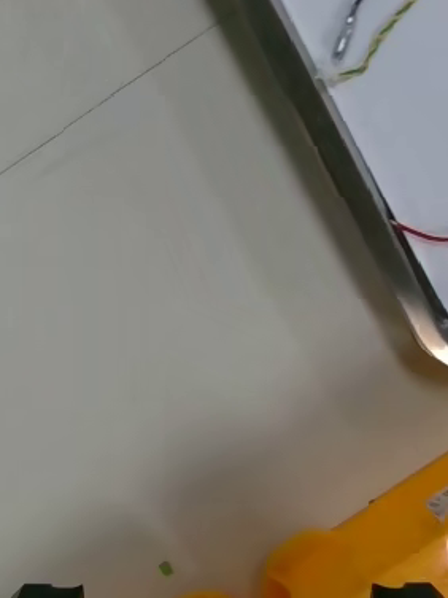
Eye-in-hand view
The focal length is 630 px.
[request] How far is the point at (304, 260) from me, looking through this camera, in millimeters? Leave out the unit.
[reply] 283
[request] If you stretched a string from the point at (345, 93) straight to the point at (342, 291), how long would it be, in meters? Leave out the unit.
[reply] 0.087
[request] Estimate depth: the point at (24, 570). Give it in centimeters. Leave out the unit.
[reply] 28.9
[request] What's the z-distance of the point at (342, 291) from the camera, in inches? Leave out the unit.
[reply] 11.3
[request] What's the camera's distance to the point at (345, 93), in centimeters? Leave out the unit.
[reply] 27.0
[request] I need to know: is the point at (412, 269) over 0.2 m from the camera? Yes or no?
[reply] yes
